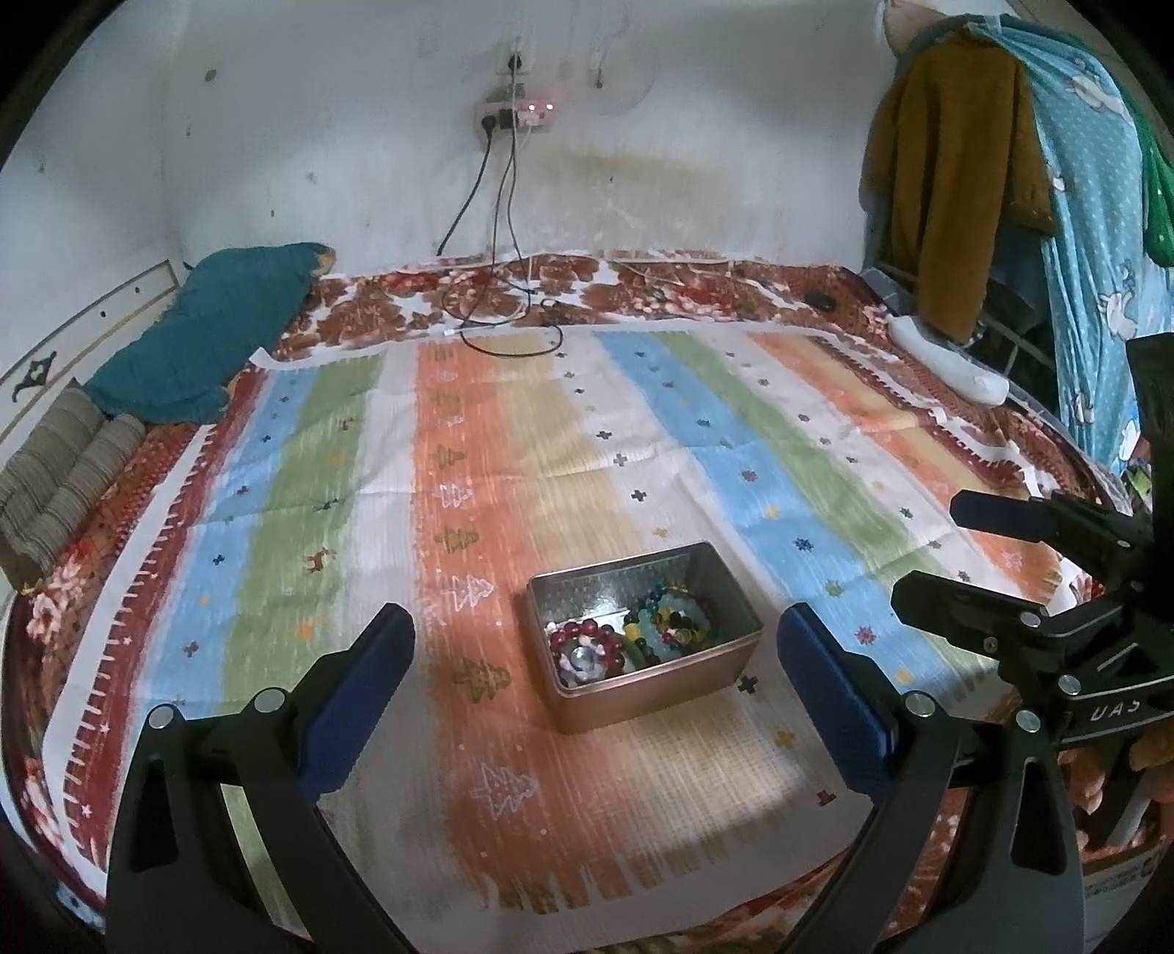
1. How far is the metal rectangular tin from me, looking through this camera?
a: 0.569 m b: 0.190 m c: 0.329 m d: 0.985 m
c
